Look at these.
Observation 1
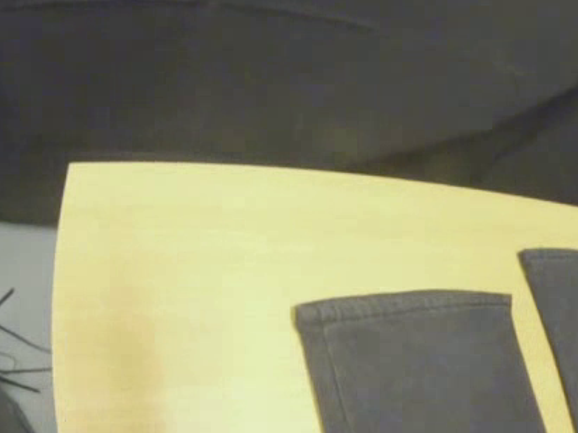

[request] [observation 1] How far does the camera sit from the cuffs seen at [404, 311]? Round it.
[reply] 0.37 metres from the camera.
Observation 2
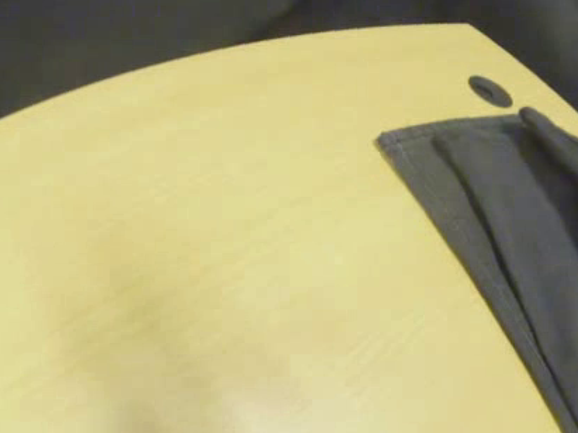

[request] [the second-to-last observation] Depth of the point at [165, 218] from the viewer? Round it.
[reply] About 0.36 metres.
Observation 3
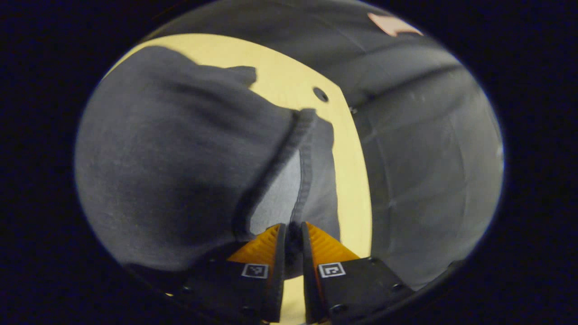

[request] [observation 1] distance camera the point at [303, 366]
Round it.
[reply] Close to 0.32 metres.
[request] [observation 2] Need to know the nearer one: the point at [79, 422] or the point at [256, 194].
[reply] Closer: the point at [79, 422]
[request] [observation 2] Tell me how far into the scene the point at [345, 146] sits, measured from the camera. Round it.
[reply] The point at [345, 146] sits about 0.31 metres away.
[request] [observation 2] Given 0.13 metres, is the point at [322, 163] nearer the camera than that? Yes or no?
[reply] No.
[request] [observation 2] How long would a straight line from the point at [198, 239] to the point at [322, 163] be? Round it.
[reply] Straight line: 0.10 metres.
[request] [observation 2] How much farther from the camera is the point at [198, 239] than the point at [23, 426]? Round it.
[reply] 0.08 metres, approximately.
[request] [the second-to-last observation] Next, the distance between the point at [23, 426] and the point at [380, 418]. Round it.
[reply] Straight line: 0.18 metres.
